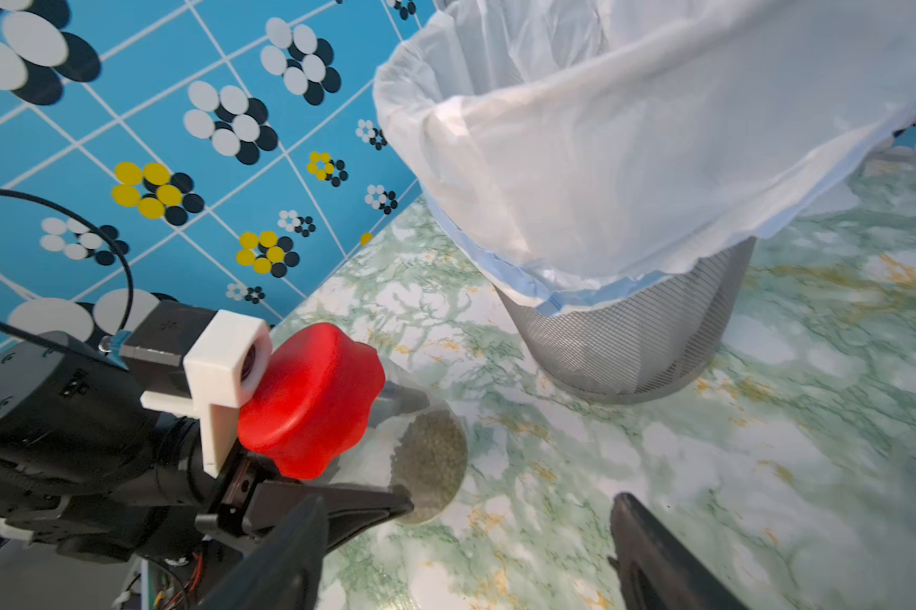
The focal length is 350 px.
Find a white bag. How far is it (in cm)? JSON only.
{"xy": [611, 136], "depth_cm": 12.6}
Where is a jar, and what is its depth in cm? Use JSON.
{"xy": [338, 416], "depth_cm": 17.3}
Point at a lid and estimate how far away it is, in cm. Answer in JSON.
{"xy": [303, 418], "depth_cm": 16.1}
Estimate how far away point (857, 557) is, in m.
0.216
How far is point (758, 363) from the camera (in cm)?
30.0
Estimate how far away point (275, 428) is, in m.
0.161
